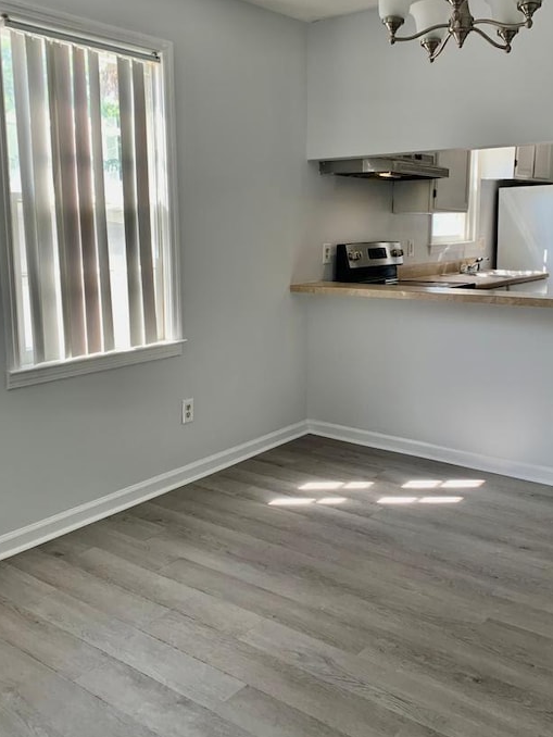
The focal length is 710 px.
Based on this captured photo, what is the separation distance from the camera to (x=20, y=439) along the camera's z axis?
2.80 metres

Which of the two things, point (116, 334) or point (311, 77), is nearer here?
point (116, 334)

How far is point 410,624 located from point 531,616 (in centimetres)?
42

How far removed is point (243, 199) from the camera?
12.1ft

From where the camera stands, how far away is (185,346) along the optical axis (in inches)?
137

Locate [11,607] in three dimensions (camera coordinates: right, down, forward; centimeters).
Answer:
(-91, 82, 245)

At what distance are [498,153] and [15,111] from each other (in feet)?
12.9

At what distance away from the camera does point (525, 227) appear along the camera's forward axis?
5.66 metres

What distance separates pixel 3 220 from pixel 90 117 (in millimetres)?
589

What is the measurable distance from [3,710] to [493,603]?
5.18ft

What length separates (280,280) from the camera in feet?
13.3

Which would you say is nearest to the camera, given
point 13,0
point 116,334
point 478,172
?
point 13,0

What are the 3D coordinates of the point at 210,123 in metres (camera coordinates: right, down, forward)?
(-0.33, -1.21, 3.44)

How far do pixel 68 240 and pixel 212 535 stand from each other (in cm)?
135

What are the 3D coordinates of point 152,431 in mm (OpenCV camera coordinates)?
(-590, 296, 3379)

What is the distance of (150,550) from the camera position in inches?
113

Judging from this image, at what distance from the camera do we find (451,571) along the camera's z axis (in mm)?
2681

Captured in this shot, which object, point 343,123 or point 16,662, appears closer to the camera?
point 16,662

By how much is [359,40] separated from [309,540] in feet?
8.65

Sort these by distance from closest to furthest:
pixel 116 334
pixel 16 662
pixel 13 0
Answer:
pixel 16 662, pixel 13 0, pixel 116 334

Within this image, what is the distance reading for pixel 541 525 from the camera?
3.07 metres

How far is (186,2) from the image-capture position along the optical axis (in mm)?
3241

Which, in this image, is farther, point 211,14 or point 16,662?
point 211,14
